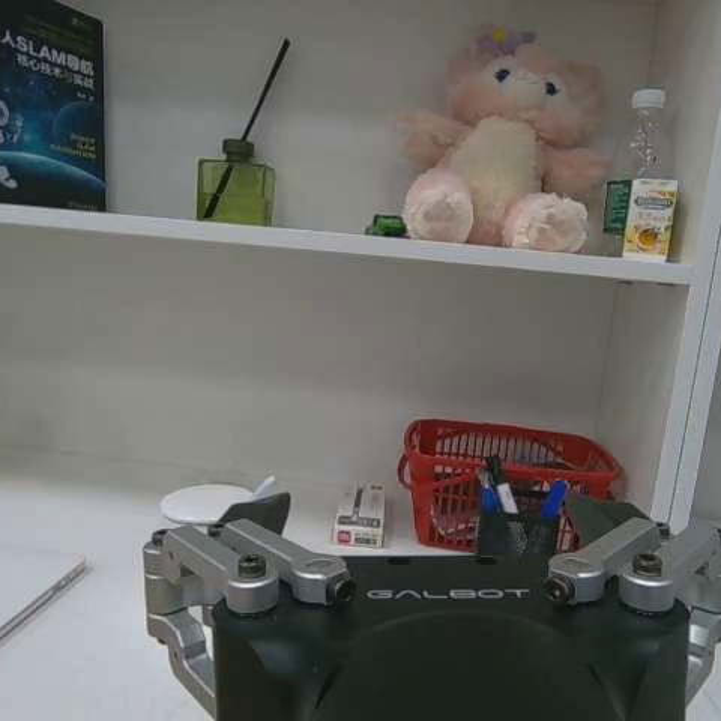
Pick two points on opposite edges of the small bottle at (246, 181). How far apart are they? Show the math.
Physical size ≈ 9.3 cm
Edge pixels: (199, 179), (274, 183)
Size in pixels = √((274 − 199)² + (183 − 179)²) = 75 px
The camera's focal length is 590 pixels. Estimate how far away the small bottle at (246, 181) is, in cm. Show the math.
Distance from the camera = focal length × physical size / size in pixels = 590 × 9.3 / 75 = 73.2 cm
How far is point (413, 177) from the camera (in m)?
0.76
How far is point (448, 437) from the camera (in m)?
0.80
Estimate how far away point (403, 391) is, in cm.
80.2
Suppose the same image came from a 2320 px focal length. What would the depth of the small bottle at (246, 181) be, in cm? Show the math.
Distance from the camera = focal length × physical size / size in pixels = 2320 × 9.3 / 75 = 287.7 cm
